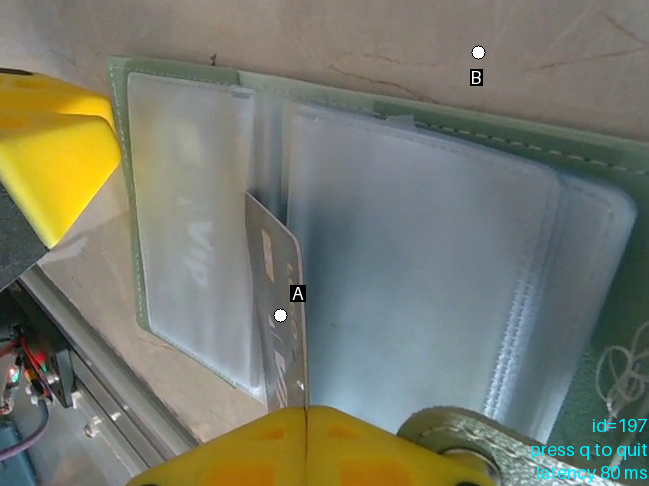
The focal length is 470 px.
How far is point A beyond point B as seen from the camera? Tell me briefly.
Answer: Looks like 3.0 centimeters.
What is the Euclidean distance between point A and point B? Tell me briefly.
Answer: Roughly 6.8 centimeters.
